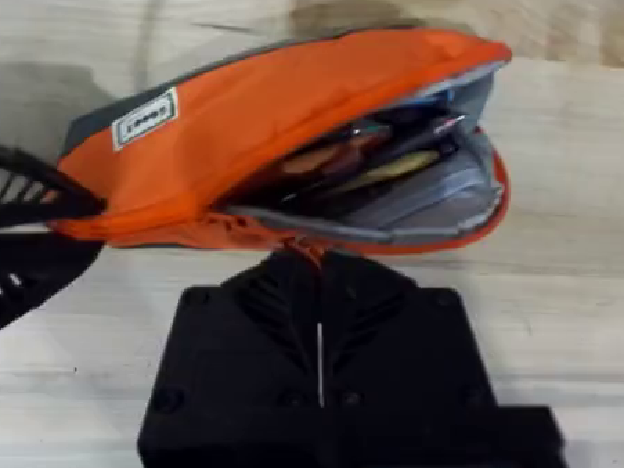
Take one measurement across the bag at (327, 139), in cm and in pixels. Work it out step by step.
Actual span: about 22.0 cm
Opposite edges: (67, 137), (488, 141)
Span in pixels = sqrt((488 - 67)^2 + (141 - 137)^2) = 421 px
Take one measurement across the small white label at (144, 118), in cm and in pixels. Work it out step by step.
Actual span: about 3.6 cm
Opposite edges: (113, 137), (177, 100)
Span in pixels = sqrt((177 - 113)^2 + (137 - 100)^2) = 74 px
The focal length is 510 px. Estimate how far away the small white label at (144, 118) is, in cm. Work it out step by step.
Distance = focal length * actual span / span in pixels = 510 * 3.6 / 74 = 24.8 cm
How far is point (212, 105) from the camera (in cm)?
22.9
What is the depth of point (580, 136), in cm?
30.9
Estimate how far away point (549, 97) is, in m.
0.299
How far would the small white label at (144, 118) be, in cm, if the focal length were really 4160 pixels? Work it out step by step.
Distance = focal length * actual span / span in pixels = 4160 * 3.6 / 74 = 202.4 cm
